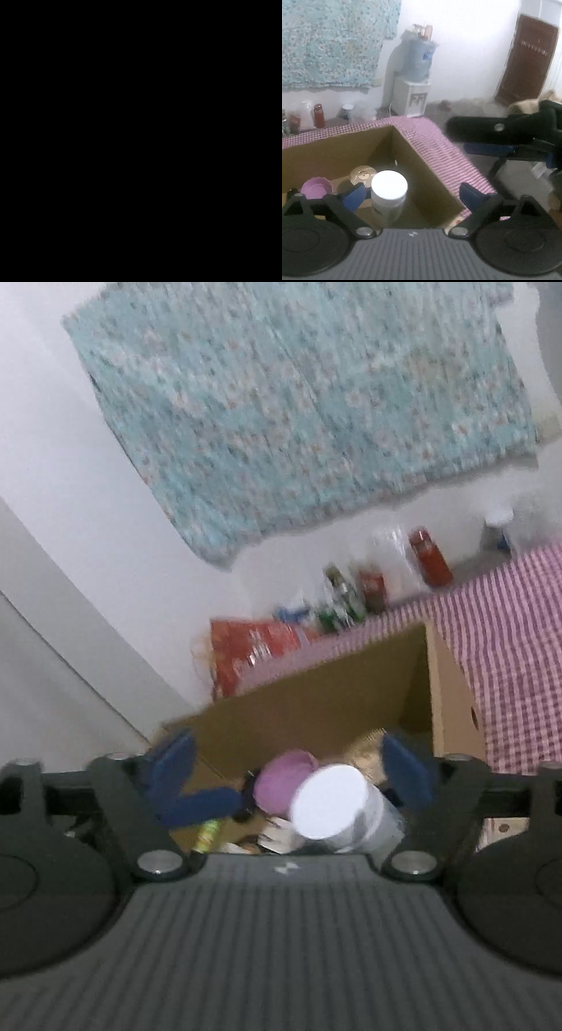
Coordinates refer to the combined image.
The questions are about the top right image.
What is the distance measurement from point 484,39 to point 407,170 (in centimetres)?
215.5

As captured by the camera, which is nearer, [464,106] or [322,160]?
[322,160]

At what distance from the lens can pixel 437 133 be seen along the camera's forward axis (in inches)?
20.74

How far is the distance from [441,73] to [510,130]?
1711mm

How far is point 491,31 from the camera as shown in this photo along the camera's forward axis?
1670 mm

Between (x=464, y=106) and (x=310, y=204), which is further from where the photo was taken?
(x=464, y=106)

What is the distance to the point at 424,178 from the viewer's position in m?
0.253

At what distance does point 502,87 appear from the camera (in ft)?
8.257

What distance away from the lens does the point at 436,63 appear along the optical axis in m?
1.533

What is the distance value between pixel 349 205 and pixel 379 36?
1347 mm

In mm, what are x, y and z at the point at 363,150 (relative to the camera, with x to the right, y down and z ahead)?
(-117, 21, 310)

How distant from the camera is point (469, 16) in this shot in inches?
53.79

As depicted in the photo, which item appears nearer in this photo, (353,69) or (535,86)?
(353,69)

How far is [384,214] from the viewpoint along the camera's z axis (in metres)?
0.208

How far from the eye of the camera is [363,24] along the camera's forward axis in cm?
93.1

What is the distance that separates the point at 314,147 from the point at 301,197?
0.214 m

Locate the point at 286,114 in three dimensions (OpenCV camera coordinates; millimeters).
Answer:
(-1071, -221, 930)
